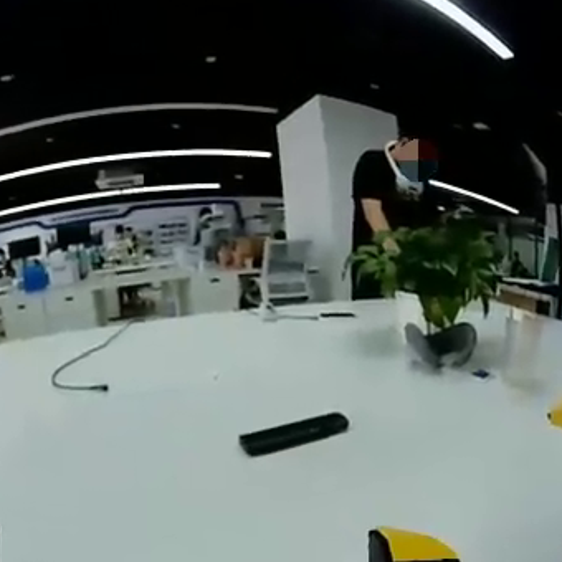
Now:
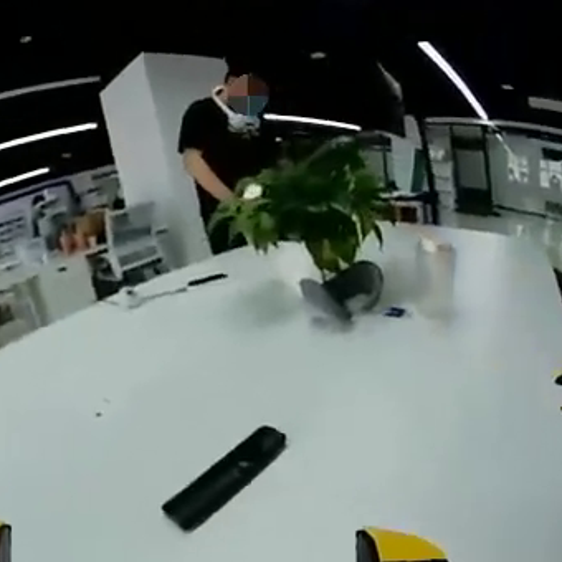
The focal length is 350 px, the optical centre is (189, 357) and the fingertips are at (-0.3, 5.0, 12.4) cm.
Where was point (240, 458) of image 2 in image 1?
[311, 426]
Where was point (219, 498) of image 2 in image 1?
[285, 443]
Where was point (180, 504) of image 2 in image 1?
[255, 439]
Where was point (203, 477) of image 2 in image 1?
[279, 428]
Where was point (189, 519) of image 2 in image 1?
[257, 449]
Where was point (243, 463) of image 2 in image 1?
[312, 429]
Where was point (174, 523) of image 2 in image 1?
[244, 449]
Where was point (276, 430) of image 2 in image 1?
[345, 418]
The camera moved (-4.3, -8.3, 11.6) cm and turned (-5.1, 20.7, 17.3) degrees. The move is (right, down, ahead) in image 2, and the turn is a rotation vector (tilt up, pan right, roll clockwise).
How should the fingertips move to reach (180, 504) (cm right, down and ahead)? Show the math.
In image 1: (255, 439)
Lens distortion: too large to triangulate
Depth ≈ 31.1 cm
Right of the camera ≈ -0.8 cm
Down from the camera ≈ 13.9 cm
From the fingertips = (right, down, depth) - fingertips = (-0.8, 13.9, 31.1) - (-0.3, 5.0, 12.4) = (-0.5, 8.9, 18.7) cm
If I closed now, would that point be between the fingertips? no
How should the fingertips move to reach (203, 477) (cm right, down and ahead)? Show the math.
In image 1: (279, 428)
Lens distortion: small
With the camera's turn undone = (279, 428) rotated by (5.1, -20.7, -17.3) degrees = (164, 384)
Shift in y = 384 - 477 = -93 px
Pixels from centre = 384 - 357 = 27 px
Depth = (focal length × move down - pixels from centre × move ahead) / shift = (350 × (-8.3) - 27 × 11.6) / (-93) = (-2905 - 313.2) / (-93) = -3218.2 / (-93) = 34.6 cm
Right of the camera ≈ 1.5 cm
Down from the camera ≈ 12.3 cm
From the fingertips = (right, down, depth) - fingertips = (1.5, 12.3, 34.6) - (-0.3, 5.0, 12.4) = (1.8, 7.3, 22.2) cm
If I closed now, would that point be between the fingertips? no
